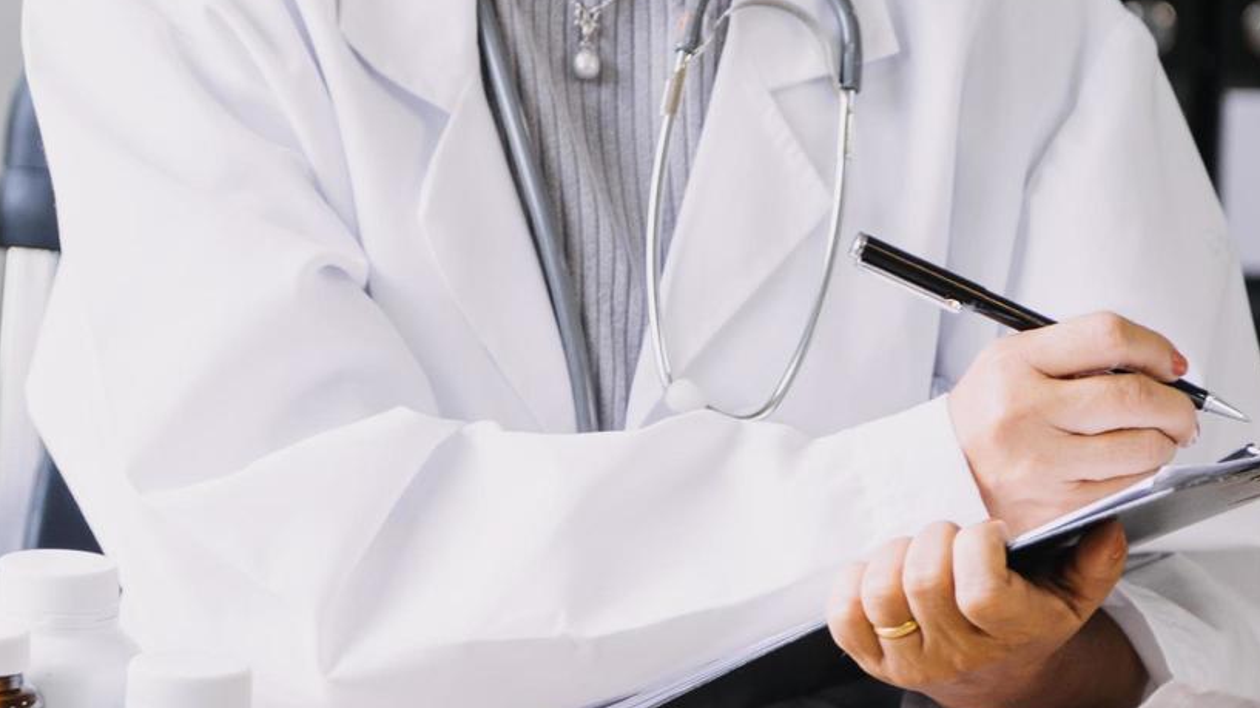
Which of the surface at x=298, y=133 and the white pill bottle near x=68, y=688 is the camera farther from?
I'd go with the surface at x=298, y=133.
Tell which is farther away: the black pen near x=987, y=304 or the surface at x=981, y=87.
The surface at x=981, y=87 is farther.
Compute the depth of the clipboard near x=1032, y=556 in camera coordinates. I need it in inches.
Roughly 44.4 inches from the viewpoint.
